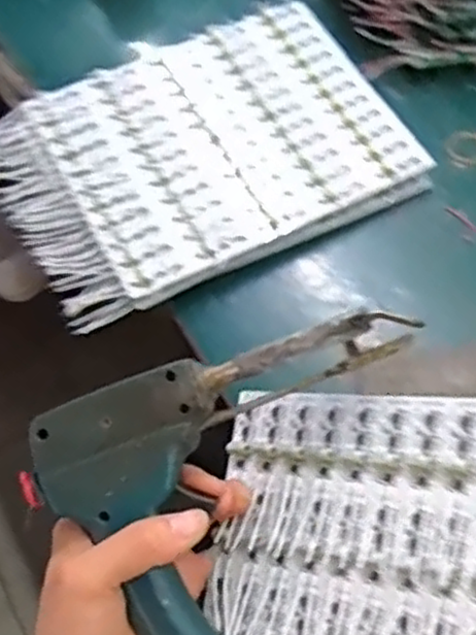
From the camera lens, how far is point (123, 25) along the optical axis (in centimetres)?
71.1

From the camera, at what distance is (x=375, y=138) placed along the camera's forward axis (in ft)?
1.80

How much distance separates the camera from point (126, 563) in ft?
1.06

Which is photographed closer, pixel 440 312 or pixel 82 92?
pixel 440 312

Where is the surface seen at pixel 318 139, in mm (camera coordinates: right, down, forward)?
(61, -127, 556)

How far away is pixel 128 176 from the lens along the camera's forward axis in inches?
21.80

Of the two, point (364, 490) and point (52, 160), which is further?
point (52, 160)

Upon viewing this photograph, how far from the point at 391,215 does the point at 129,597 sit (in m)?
0.33

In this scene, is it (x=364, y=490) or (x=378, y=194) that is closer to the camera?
(x=364, y=490)

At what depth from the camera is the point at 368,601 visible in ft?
1.04

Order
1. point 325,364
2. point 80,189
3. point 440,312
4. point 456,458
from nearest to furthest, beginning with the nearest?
point 456,458, point 325,364, point 440,312, point 80,189

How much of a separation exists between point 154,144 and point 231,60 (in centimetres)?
9.9

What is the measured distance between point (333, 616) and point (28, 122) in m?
0.43

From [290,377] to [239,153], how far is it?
9.75 inches

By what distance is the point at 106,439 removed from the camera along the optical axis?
345mm

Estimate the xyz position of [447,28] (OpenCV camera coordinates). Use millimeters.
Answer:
(164, -220, 589)

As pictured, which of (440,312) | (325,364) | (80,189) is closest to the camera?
(325,364)

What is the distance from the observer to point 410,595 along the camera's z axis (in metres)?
0.31

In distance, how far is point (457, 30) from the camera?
586mm

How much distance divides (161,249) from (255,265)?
0.07 meters

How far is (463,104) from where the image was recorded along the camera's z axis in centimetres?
58.1

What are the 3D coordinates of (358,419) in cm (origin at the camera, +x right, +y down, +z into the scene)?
(5.9, 5.0, 35.5)

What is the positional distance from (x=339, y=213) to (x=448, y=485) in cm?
25.9
